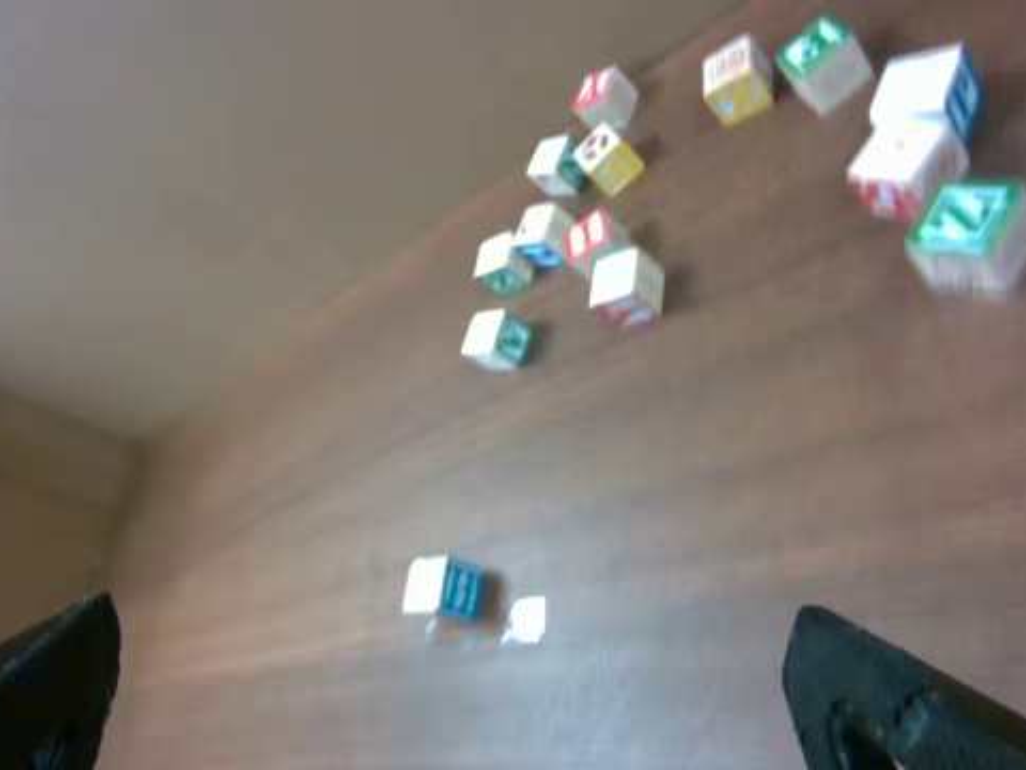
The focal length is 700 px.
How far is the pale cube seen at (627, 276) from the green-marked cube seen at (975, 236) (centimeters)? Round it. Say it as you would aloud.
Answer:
Sixteen centimetres.
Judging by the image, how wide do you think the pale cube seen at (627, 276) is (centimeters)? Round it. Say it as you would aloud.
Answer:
Four centimetres.
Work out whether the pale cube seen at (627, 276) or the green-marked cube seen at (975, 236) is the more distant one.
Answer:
The pale cube.
